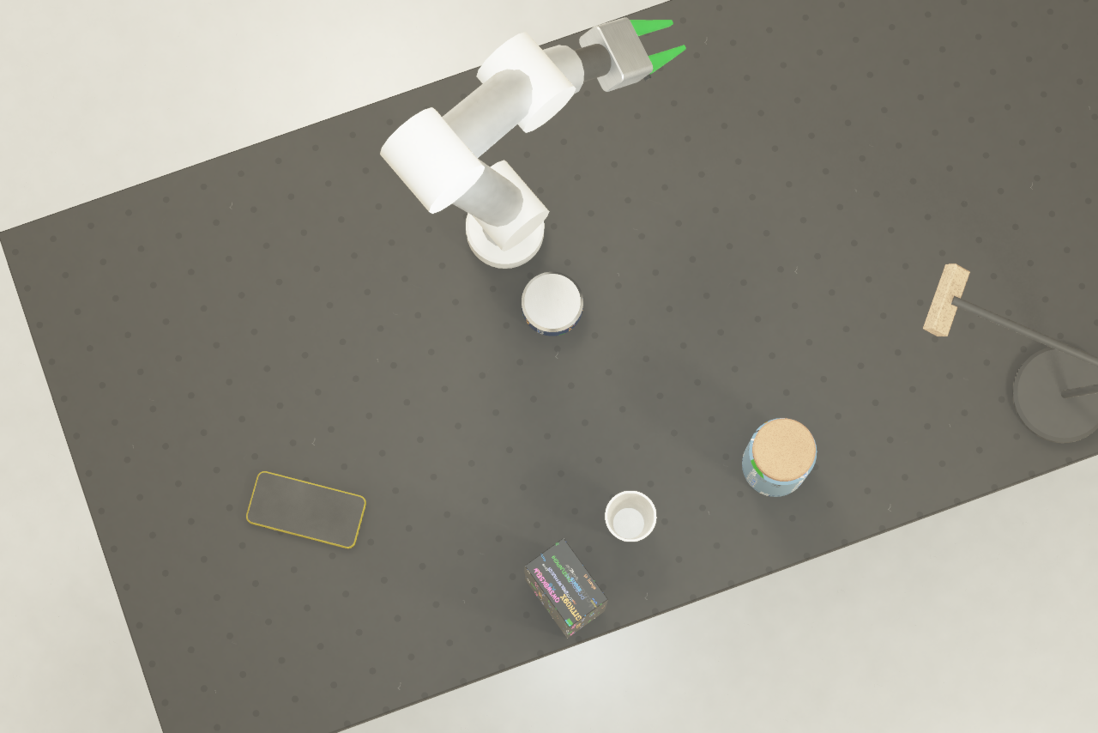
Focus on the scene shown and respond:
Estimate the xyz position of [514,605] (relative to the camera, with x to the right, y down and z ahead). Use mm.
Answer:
(-47, 323, 3324)

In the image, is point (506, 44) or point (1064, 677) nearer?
point (506, 44)

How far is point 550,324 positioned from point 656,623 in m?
0.902

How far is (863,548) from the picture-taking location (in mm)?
4129

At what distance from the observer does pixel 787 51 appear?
3.478m

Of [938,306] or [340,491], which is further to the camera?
[340,491]

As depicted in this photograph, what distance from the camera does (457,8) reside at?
4306 mm

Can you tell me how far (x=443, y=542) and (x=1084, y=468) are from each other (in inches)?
52.41

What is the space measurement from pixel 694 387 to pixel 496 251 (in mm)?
331

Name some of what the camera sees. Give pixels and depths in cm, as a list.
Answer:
- can (552, 304): 336.9 cm
- box (565, 588): 316.3 cm

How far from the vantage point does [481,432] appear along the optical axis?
11.056 feet

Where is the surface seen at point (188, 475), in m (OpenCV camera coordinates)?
(-0.492, 0.149, 3.355)

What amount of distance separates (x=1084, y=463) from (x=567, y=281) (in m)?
1.212

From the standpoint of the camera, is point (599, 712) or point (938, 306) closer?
point (938, 306)

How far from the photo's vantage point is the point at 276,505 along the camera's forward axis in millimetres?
3340

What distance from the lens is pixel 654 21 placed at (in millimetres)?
3153

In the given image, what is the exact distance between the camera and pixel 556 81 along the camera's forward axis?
116.31 inches

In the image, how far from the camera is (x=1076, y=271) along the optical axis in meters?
3.420
